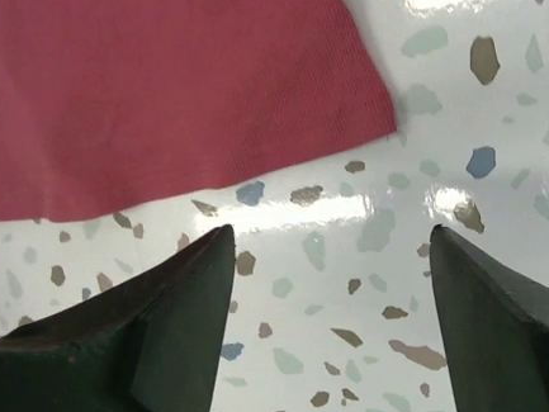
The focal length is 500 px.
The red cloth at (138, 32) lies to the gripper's left.
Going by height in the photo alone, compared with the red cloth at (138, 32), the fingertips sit lower.
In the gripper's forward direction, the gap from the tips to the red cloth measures 15 centimetres.
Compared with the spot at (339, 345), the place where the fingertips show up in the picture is higher.
